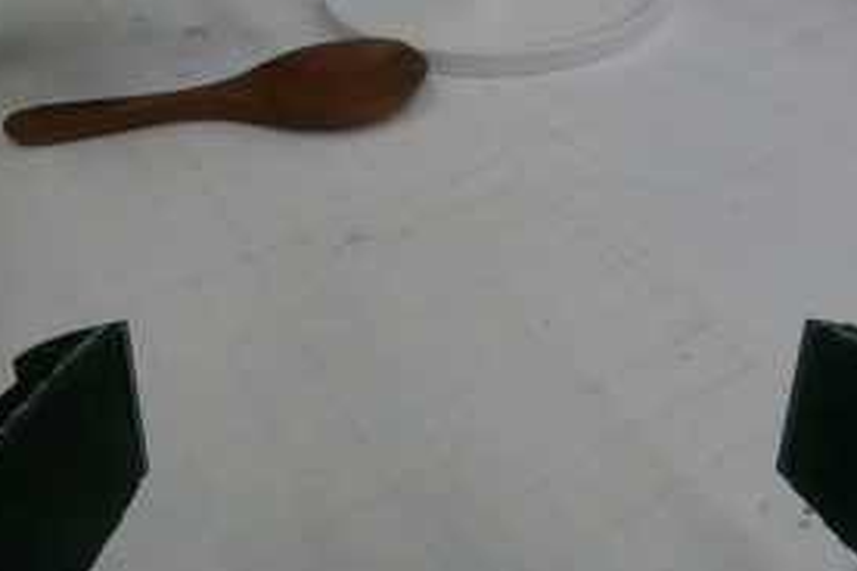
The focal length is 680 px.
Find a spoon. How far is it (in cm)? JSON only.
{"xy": [336, 85], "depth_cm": 33.2}
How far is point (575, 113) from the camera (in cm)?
32.3
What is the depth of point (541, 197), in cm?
27.9
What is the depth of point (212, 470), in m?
0.200
